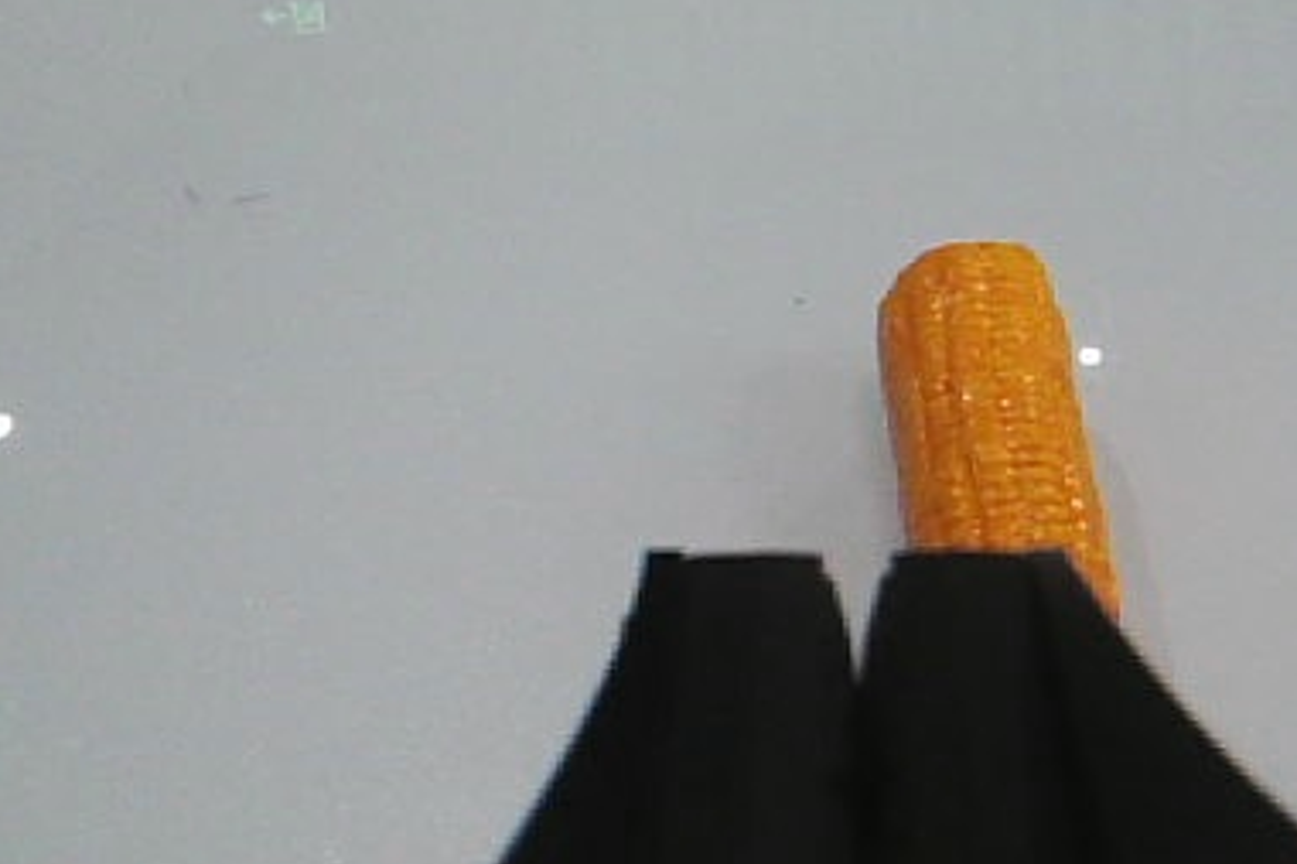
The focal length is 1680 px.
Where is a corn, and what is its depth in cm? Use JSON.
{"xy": [988, 411], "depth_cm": 34.0}
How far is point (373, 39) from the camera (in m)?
0.65
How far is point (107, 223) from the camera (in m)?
0.54
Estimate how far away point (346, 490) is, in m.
0.41
